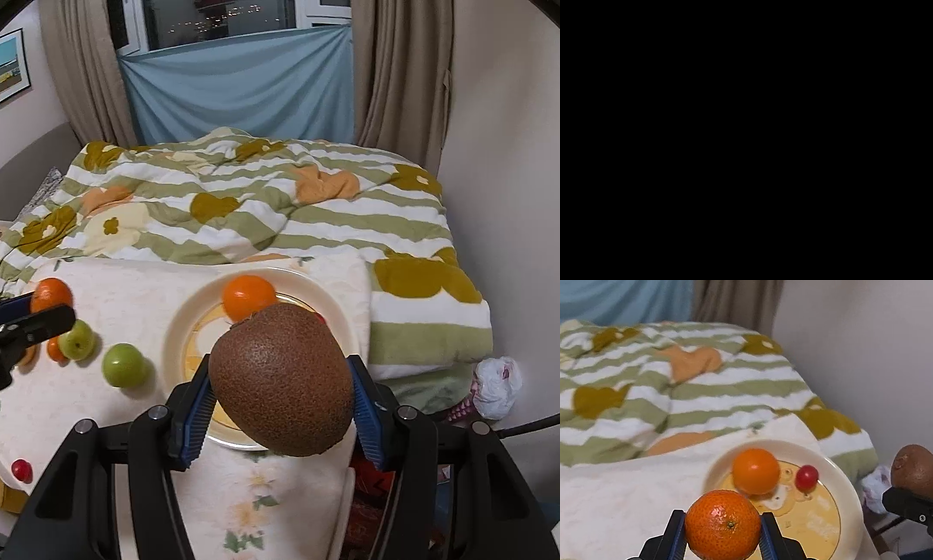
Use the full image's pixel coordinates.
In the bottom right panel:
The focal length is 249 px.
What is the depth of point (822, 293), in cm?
81.4
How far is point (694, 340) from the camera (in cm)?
95.5
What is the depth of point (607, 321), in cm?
116.0
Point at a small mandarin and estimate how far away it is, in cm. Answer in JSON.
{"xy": [722, 527], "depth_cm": 10.6}
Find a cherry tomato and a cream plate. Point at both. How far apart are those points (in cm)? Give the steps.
Cherry tomato: at (807, 477), depth ≈ 29.8 cm
Cream plate: at (848, 490), depth ≈ 28.9 cm
Gap across the image ≈ 5.9 cm
Depth gap = 29.8 - 28.9 = 0.9 cm
Total distance = √(gap across the image² + depth gap²) = √(5.9² + 0.9²) = 6.0 cm
